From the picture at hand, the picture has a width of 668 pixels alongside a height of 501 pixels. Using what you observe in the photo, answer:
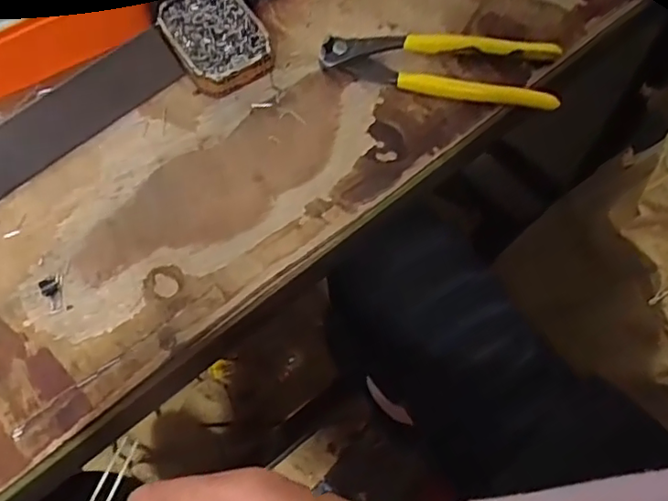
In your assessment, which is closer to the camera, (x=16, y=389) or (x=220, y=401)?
(x=16, y=389)

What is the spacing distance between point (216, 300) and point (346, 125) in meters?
0.15

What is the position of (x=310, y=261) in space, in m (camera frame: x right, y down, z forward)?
(-0.015, 0.007, 0.381)

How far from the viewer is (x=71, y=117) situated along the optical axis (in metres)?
0.42

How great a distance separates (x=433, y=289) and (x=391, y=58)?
169mm

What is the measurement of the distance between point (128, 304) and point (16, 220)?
99 mm

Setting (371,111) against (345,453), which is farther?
(345,453)

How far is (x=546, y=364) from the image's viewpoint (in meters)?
0.42

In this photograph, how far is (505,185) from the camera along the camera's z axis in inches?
40.38

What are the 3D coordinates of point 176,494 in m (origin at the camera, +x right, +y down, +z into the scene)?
(-0.062, 0.096, 0.236)

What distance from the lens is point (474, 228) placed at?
1.14m

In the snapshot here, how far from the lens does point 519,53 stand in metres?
0.42

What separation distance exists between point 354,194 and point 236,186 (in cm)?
7.8

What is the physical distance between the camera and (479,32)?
44.0cm

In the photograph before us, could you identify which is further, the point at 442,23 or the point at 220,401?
the point at 220,401

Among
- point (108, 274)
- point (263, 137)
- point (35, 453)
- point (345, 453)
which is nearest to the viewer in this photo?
point (35, 453)

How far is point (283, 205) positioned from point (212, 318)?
8.5cm

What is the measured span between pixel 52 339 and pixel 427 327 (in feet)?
0.83

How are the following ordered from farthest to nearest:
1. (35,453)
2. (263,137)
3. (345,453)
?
(345,453) → (263,137) → (35,453)

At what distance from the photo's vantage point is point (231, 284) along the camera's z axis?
366 millimetres

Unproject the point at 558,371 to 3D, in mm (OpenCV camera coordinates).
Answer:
(155, 83, 413)

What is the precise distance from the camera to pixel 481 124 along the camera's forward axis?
1.329 ft

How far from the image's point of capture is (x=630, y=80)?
0.75 m
